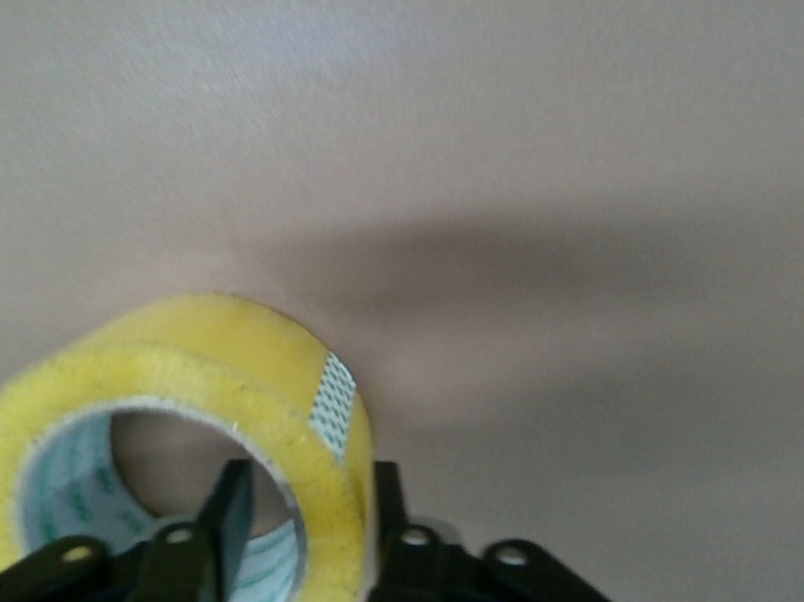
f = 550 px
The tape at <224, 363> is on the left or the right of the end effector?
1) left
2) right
1)
